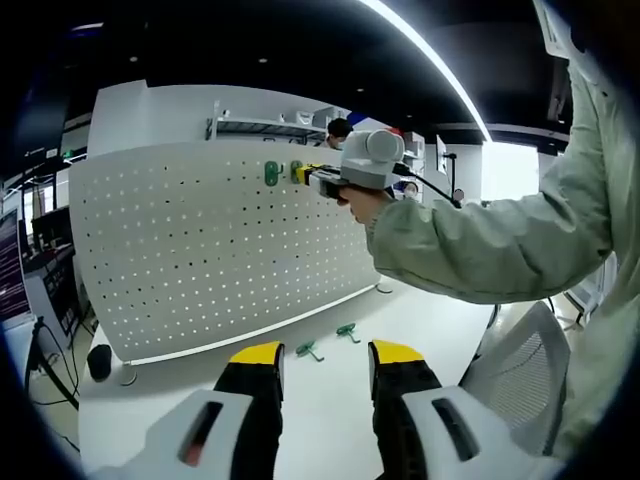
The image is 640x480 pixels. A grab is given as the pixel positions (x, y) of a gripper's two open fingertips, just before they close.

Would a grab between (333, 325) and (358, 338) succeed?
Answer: Yes

